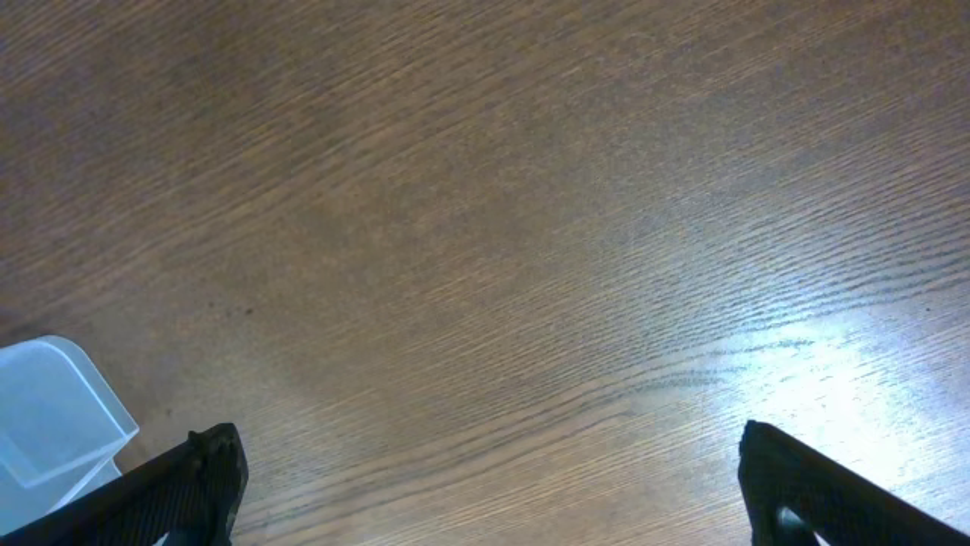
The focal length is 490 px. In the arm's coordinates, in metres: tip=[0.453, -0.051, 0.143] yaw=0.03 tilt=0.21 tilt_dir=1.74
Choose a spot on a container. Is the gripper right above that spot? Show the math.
Container: at (68, 425)
Going straight down, the gripper lands at: (491, 274)
Gap right in the picture ≈ -0.233 m
Gap up in the picture ≈ -0.089 m
Picture right, in the arm's axes = (cos(yaw), sin(yaw)) = (cos(0.03), sin(0.03)) = (1.000, 0.030)
Picture up, in the arm's axes = (-sin(yaw), cos(yaw)) = (-0.030, 1.000)
Move = gap right * picture right + gap up * picture up = -0.233 * (1.000, 0.030) + (-0.089) * (-0.030, 1.000) = (-0.230, -0.096) m
Target = tip + move = (0.453, -0.051) + (-0.230, -0.096) = (0.223, -0.147) m
Distance to move = sqrt((-0.230)^2 + (-0.096)^2) = 0.249 m
Lined up (within 0.02 m)? 0.249 >= 0.02, so no
